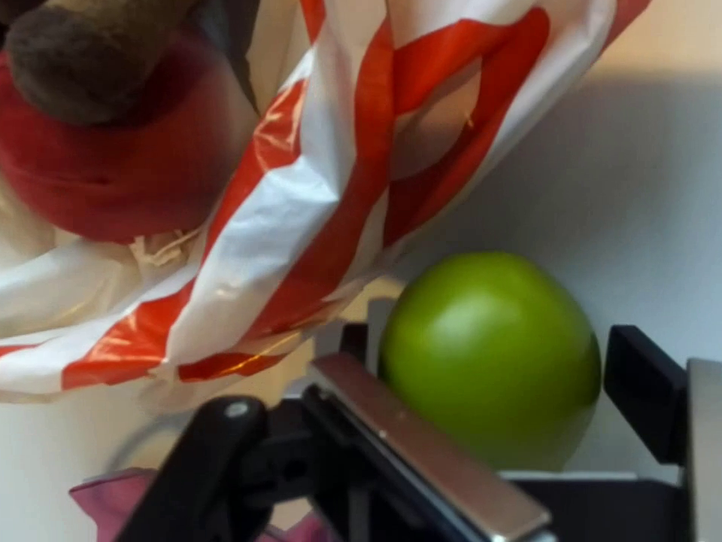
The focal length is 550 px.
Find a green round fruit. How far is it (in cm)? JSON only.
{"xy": [487, 351], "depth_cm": 12.9}
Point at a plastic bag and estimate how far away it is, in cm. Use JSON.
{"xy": [367, 140], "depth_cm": 11.3}
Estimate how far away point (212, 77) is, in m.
0.137
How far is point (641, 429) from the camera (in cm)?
14.1
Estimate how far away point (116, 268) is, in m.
0.163
